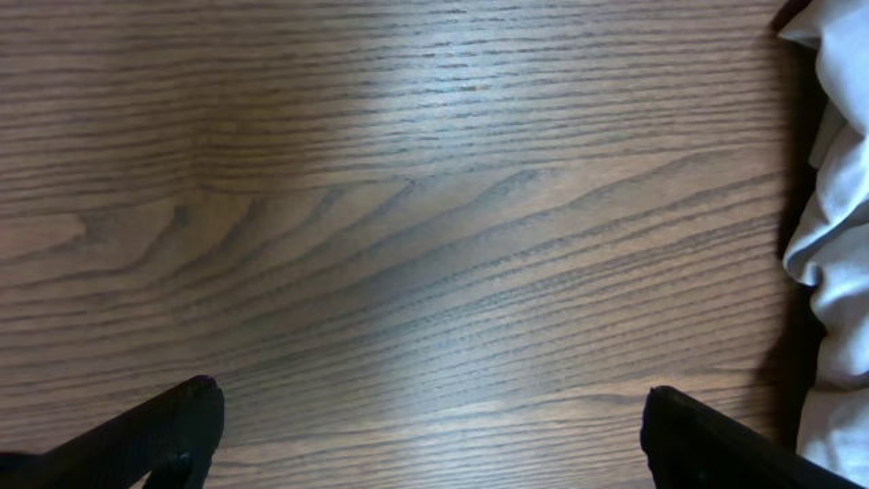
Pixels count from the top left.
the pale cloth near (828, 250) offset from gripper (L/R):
right 195 mm
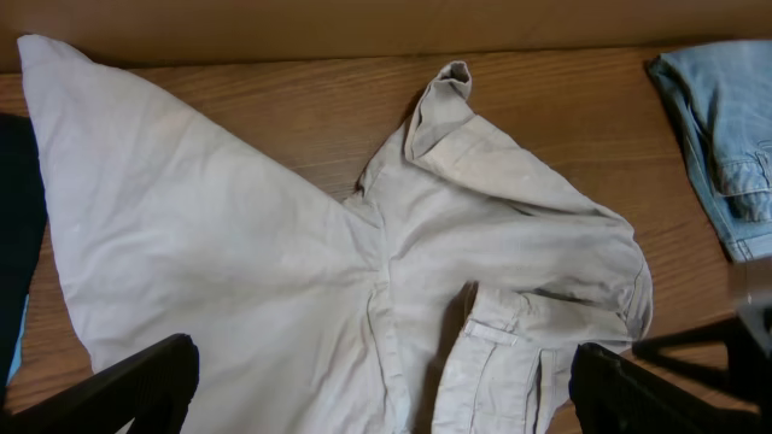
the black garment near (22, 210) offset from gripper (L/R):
left 309 mm
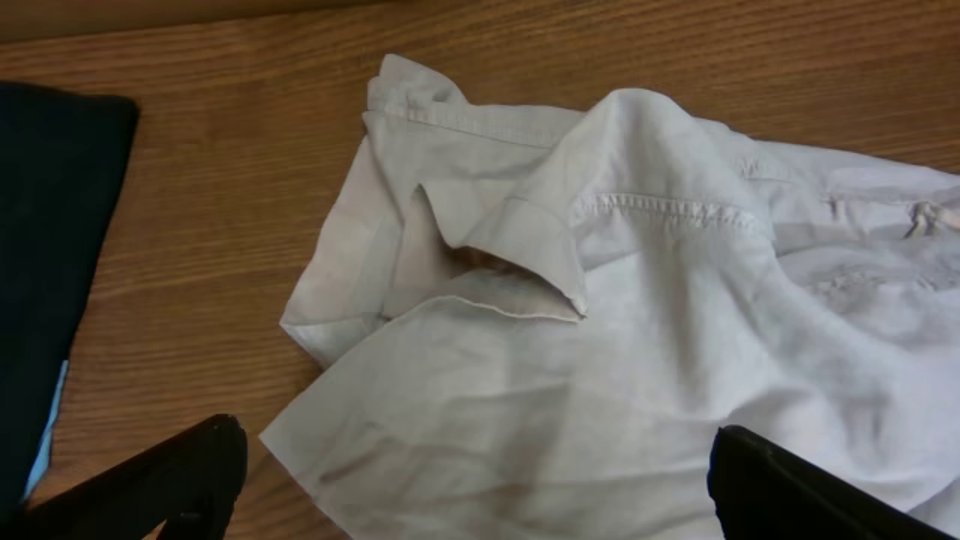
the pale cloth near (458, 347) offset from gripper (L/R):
left 11 mm
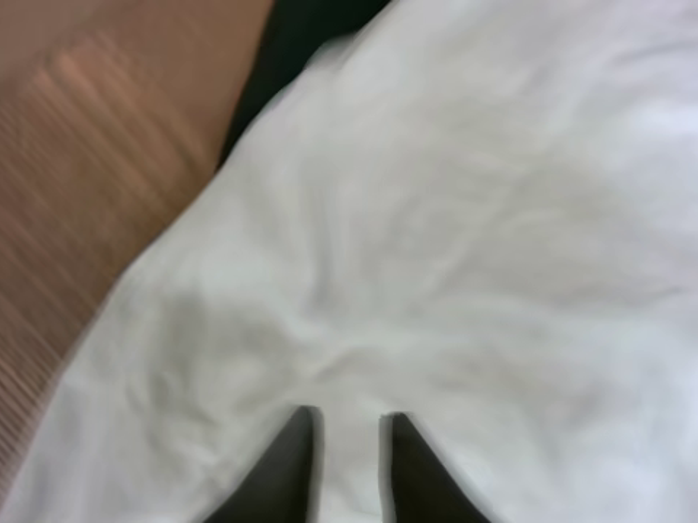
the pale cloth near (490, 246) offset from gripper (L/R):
right 61 mm
